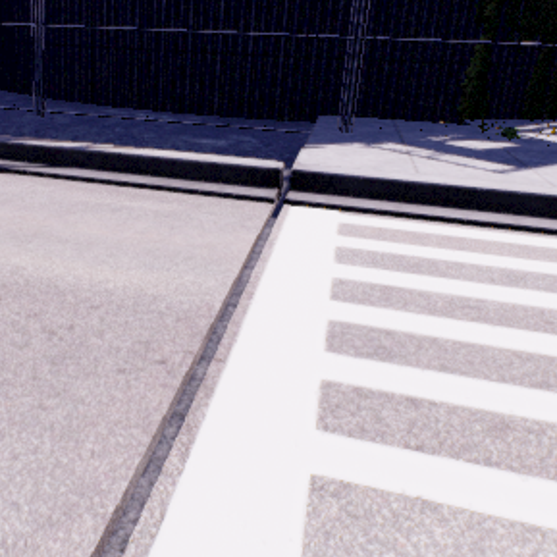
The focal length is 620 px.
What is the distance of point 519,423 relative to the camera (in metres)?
3.00

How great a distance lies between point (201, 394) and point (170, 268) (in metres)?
1.54

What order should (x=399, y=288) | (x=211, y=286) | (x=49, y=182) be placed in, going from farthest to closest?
(x=49, y=182) → (x=399, y=288) → (x=211, y=286)

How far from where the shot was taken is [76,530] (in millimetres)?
1991

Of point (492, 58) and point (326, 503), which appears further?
point (492, 58)

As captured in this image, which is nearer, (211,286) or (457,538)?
(457,538)

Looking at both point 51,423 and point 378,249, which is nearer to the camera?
point 51,423

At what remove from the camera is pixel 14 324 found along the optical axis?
318 cm

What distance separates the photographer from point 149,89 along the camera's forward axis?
445 inches

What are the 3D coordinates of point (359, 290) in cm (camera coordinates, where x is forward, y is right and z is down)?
(424, 49, 5)

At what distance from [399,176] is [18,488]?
510 centimetres

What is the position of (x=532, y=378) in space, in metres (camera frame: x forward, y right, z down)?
(3.40, 1.20, 0.47)

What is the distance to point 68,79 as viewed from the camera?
1185 cm

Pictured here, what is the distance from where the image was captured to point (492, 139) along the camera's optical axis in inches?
379

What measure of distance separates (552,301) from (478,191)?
2.10 meters

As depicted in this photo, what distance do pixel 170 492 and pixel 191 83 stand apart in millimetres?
9976

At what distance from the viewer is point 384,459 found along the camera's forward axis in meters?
2.61

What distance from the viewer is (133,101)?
11457mm

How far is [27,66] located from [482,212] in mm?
10368

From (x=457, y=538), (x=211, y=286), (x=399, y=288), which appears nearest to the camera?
(x=457, y=538)

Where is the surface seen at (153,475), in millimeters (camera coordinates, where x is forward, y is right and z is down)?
(2591, -533, 806)

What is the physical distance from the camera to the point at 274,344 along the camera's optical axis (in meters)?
3.38

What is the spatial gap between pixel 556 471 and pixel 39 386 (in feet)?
6.95
